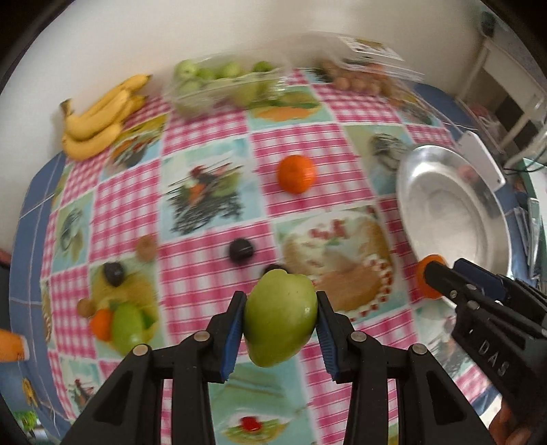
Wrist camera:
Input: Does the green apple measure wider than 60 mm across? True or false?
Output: false
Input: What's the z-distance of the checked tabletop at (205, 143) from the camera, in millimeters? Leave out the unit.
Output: 239
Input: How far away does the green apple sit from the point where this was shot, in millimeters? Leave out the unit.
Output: 91
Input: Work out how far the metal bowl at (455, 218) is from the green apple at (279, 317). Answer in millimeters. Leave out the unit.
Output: 274
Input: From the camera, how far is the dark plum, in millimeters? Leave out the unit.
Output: 178
